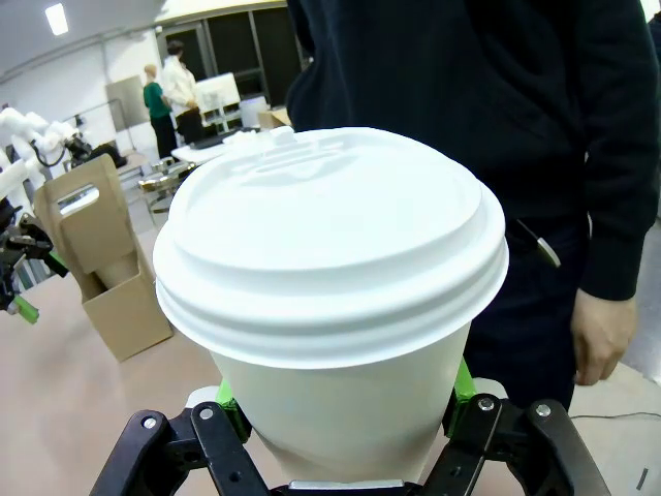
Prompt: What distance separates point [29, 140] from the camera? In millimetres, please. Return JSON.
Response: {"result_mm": 1594}

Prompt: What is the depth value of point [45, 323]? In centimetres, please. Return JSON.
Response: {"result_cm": 51.2}

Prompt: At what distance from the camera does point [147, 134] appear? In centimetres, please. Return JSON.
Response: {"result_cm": 548.9}

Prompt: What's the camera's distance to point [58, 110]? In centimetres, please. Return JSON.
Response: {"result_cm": 441.9}

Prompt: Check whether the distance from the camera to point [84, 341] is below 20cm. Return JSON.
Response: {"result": false}

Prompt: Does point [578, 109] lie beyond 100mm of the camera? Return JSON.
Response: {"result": true}

